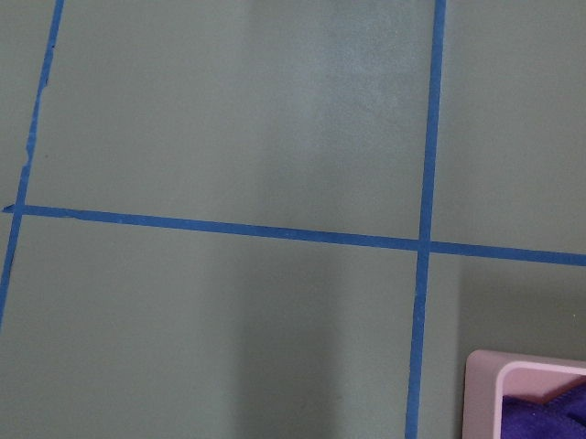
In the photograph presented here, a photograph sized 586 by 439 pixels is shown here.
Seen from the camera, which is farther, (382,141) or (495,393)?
(382,141)

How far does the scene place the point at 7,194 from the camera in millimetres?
438

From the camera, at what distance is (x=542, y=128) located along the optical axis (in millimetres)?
380

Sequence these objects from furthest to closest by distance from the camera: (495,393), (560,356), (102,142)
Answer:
1. (102,142)
2. (560,356)
3. (495,393)

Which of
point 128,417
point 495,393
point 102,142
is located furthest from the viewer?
point 102,142

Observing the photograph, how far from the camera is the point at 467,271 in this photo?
1.221 ft

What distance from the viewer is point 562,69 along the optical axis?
1.264 ft

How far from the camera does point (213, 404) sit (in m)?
0.383

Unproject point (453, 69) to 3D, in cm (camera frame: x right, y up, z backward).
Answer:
(15.0, 14.0, -39.8)

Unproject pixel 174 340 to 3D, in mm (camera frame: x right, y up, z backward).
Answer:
(-112, -115, -396)

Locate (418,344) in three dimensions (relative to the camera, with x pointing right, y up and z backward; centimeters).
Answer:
(10.9, -11.0, -36.9)

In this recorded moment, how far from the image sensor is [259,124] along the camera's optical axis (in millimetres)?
414

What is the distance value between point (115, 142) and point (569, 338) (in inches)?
18.00

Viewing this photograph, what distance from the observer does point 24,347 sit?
0.414m

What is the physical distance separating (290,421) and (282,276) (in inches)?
4.99

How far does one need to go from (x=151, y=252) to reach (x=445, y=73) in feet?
1.077

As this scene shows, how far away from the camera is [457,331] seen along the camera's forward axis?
0.367 m

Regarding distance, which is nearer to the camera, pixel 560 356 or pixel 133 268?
pixel 560 356

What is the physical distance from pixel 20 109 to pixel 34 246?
150 mm

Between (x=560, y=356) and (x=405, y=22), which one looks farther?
(x=405, y=22)

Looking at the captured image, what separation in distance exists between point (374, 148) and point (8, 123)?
38.5 centimetres

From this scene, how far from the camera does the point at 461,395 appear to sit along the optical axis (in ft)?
1.180

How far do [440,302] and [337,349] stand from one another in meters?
0.100
